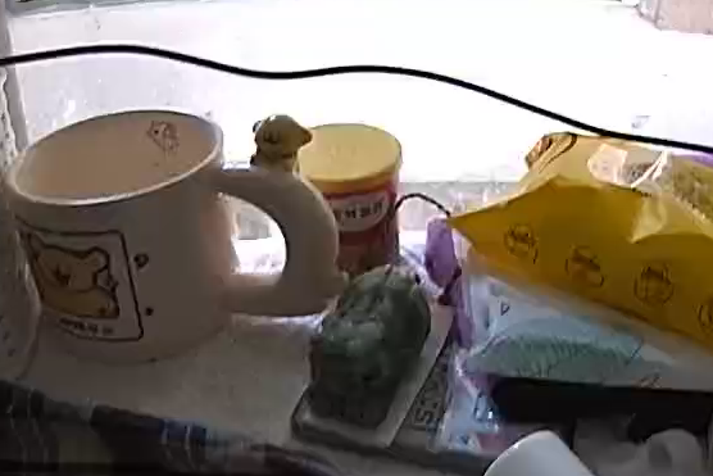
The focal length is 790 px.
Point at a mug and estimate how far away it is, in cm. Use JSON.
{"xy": [119, 209], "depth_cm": 29.6}
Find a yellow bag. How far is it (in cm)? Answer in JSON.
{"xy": [676, 244], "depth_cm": 27.0}
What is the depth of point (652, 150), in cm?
30.9
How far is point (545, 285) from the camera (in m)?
0.303
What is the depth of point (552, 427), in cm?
27.7
